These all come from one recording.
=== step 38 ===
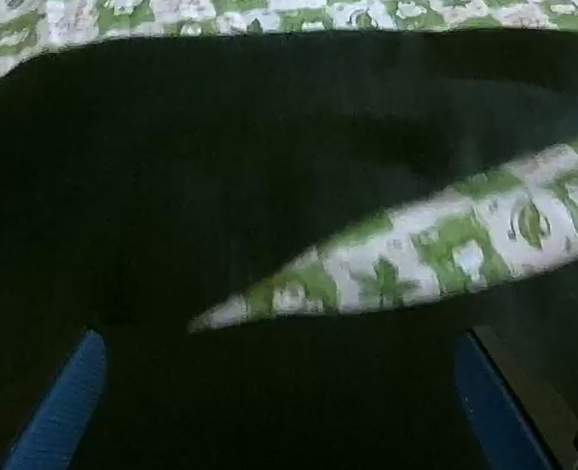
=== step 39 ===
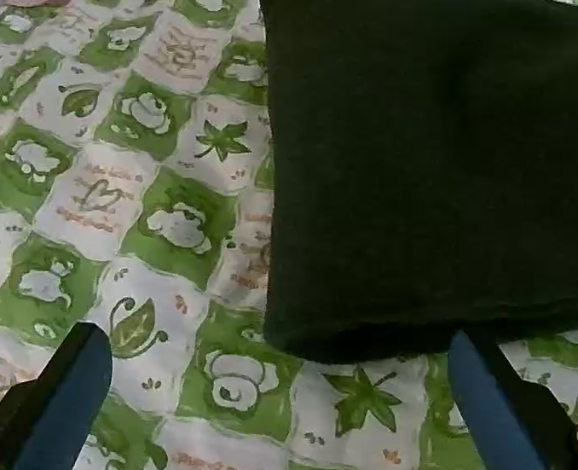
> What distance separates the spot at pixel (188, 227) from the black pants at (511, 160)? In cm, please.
12.3cm
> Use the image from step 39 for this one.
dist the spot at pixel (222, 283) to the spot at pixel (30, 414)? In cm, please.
11.7cm
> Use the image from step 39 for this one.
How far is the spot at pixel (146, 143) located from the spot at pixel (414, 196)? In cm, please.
12.8cm
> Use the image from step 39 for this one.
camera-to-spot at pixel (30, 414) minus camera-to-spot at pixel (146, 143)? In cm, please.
-14.7cm
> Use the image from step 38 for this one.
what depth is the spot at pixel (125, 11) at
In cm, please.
31.9cm
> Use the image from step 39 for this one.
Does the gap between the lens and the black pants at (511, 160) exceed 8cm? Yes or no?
Yes
